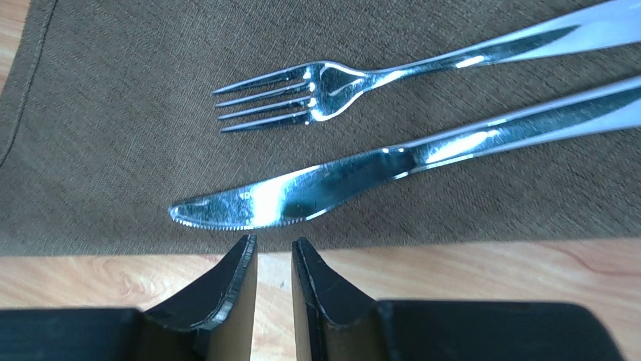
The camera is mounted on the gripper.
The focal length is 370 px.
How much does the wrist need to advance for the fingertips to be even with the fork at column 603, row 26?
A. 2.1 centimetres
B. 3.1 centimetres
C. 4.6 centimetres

B.

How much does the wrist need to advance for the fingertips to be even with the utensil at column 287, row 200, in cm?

2.3 centimetres.

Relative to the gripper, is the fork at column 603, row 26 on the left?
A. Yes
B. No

B.

